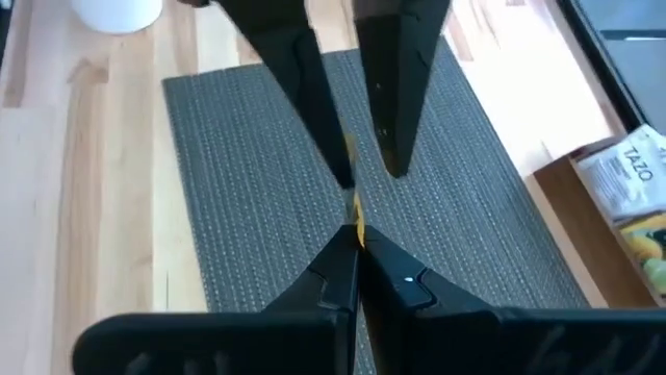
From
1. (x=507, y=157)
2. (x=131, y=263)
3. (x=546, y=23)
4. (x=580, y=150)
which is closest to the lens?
(x=131, y=263)

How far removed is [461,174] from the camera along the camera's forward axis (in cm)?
38.2

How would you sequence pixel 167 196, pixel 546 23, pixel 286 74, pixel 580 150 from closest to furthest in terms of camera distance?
pixel 286 74
pixel 167 196
pixel 580 150
pixel 546 23

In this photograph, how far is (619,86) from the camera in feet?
1.496

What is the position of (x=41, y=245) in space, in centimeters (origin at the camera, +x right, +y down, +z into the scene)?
(-24.6, 5.0, 28.3)

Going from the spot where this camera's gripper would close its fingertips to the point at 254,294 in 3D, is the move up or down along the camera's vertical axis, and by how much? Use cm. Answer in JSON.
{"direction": "down", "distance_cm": 7.7}

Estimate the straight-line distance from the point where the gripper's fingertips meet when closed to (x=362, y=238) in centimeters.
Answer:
1.5

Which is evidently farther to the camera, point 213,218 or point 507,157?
point 507,157

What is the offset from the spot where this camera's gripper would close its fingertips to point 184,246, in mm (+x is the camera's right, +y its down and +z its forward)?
(-143, 35, 194)

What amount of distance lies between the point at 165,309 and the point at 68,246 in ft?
0.331

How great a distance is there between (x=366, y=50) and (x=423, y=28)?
0.027 meters

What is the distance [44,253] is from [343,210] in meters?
0.262

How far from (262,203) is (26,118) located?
23.9 cm

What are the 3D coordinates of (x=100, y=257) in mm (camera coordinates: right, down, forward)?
(-199, 61, 288)

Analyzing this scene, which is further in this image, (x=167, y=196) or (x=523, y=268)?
(x=523, y=268)

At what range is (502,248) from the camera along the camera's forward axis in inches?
14.05

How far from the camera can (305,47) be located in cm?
8.7

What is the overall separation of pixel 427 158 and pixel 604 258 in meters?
0.206

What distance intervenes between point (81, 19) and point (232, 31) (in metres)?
0.158

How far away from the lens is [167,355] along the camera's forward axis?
0.034 meters

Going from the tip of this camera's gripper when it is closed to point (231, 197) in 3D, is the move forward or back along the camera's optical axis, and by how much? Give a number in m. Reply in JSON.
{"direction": "forward", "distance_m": 0.218}

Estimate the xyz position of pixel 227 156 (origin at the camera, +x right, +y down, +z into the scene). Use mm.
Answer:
(-105, -30, 342)

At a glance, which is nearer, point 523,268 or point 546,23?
point 523,268

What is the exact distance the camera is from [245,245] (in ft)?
1.026

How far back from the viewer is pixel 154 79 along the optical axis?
359 mm

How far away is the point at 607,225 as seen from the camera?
1.098 ft

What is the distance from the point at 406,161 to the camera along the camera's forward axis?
0.113 metres
